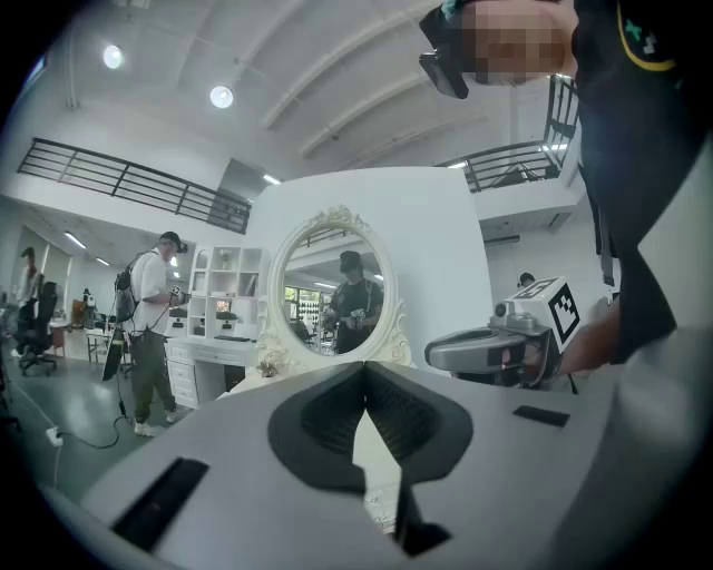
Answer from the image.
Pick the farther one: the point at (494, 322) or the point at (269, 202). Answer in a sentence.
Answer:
Given the point at (494, 322) and the point at (269, 202), the farther one from the lens is the point at (269, 202).
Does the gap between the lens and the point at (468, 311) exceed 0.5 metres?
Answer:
yes
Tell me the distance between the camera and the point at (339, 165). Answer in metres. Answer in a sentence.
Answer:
From where the picture was taken, the point at (339, 165) is about 4.78 metres away.
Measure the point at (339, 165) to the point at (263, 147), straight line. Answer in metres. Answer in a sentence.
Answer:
The straight-line distance between the point at (339, 165) and the point at (263, 147) is 2.36 metres.
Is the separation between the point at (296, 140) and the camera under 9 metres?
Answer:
yes
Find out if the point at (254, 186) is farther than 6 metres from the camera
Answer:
no
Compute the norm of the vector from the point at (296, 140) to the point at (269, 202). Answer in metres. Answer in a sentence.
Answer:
The actual distance between the point at (296, 140) and the point at (269, 202) is close to 3.11 metres.
